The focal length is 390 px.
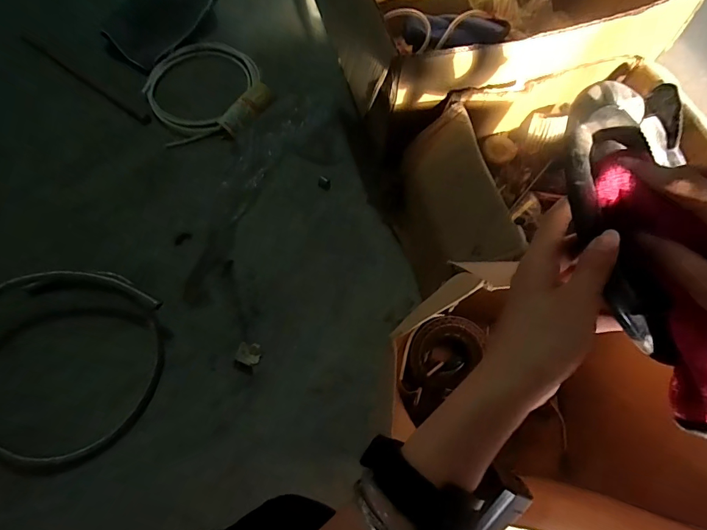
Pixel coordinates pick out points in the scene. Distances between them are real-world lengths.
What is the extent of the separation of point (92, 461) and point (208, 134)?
2.057ft

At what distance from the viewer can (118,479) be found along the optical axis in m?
0.605

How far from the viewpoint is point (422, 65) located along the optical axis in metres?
0.590

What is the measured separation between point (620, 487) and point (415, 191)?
0.492 meters

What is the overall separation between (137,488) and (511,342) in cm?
63.5

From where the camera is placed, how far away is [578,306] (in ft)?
0.722

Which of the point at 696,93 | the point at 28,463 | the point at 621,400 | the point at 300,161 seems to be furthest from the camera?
the point at 696,93

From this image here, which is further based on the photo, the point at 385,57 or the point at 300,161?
the point at 300,161

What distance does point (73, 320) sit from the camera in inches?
27.71

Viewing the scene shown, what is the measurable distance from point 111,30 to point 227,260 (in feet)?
2.221

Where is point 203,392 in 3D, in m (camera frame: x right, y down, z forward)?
(-0.244, 0.208, 0.643)

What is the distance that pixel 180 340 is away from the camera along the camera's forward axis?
2.214 feet

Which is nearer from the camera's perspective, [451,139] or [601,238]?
[601,238]

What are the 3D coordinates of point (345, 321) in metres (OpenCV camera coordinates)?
(-0.015, 0.101, 0.697)

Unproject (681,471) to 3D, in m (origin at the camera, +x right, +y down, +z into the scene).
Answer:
(0.328, 0.206, 0.394)

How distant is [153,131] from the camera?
34.54 inches

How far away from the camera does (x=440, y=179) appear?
24.50 inches

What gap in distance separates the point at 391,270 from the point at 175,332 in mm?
395

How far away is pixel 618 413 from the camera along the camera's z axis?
47.8 cm

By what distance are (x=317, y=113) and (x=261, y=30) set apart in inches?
14.02

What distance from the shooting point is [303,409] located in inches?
25.75

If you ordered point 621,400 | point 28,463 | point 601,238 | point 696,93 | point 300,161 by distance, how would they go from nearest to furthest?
point 601,238, point 621,400, point 28,463, point 300,161, point 696,93

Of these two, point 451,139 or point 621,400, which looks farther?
point 451,139
